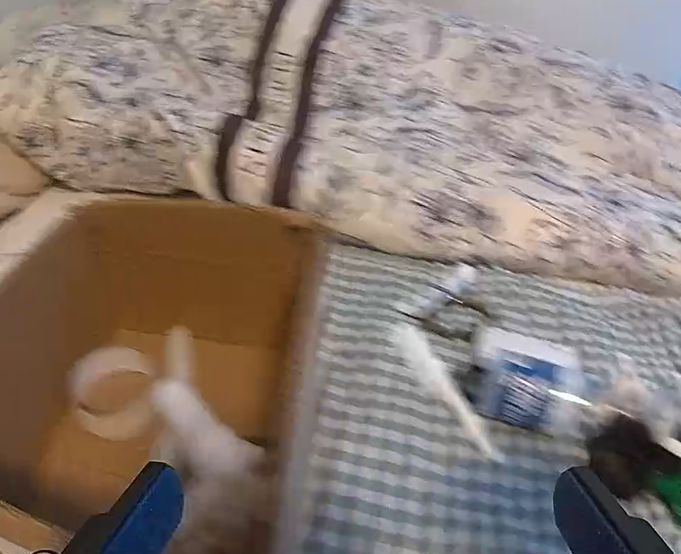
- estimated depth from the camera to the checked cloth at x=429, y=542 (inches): 10.7
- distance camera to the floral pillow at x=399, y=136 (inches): 26.9
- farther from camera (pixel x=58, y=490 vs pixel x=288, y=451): pixel x=58, y=490
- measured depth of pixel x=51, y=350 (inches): 12.3
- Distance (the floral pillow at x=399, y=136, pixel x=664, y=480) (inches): 23.0
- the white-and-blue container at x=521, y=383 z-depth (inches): 13.3
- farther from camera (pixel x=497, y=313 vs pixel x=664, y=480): pixel x=497, y=313
